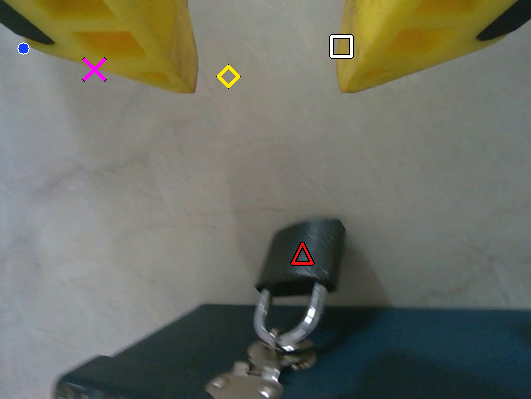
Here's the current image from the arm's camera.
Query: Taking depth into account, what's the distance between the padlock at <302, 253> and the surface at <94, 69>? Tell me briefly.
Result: 0.182 m or so.
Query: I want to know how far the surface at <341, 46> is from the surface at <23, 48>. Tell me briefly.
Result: Around 0.270 m.
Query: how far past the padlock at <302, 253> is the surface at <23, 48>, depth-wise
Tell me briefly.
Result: Close to 0.127 m.
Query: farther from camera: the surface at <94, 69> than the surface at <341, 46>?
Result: Yes.
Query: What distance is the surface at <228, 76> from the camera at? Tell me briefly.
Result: Close to 0.153 m.
